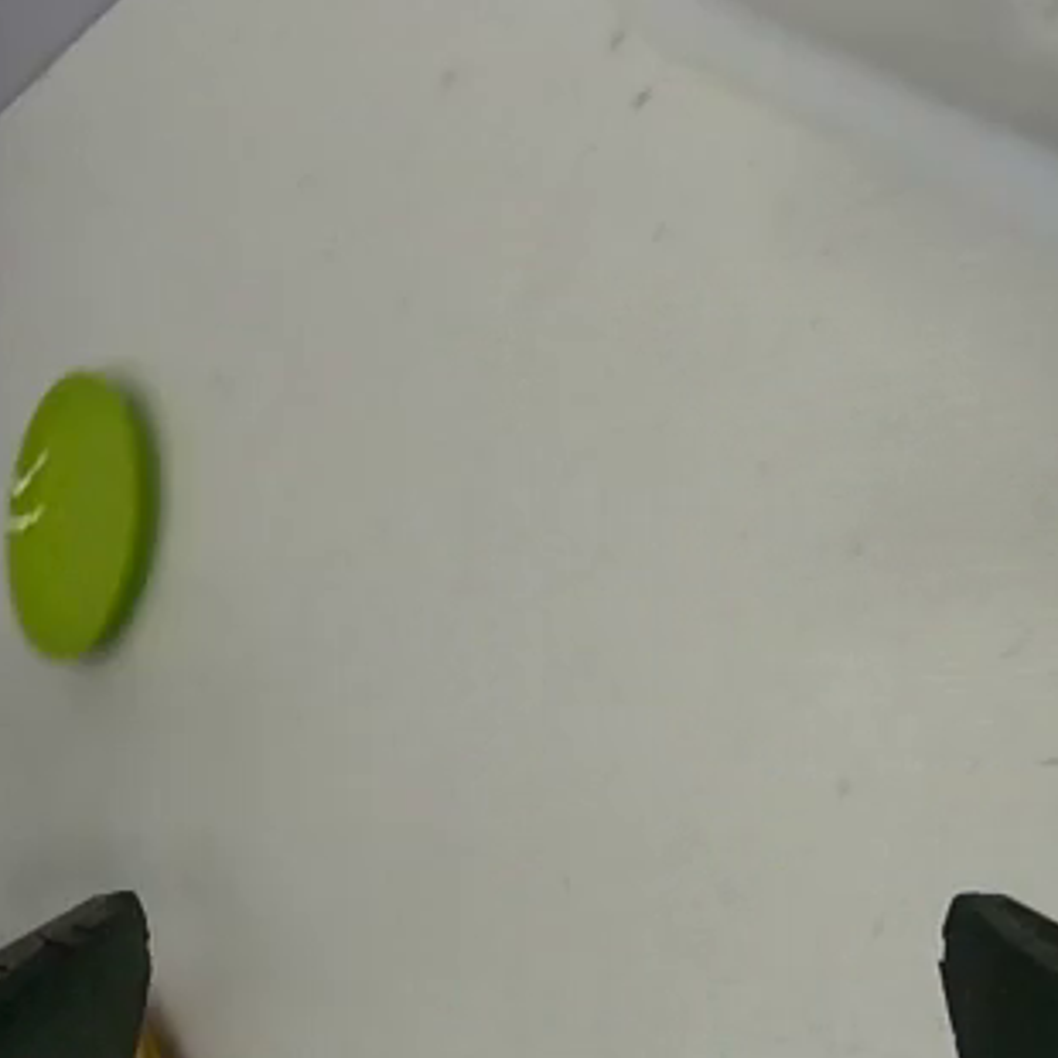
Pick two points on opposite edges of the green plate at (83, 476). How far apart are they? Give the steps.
Physical span ≈ 14.5 cm
Edges: (81, 373), (81, 656)
Span in pixels = 656 - 373 = 283 px
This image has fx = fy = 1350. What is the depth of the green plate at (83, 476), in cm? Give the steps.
Depth = focal length · physical span / span in pixels = 1350 · 14.5 / 283 = 69.2 cm
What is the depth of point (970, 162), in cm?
22.3
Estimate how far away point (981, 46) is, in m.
0.328
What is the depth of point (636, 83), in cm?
42.6
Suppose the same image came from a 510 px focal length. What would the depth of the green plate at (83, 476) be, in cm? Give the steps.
Depth = focal length · physical span / span in pixels = 510 · 14.5 / 283 = 26.1 cm
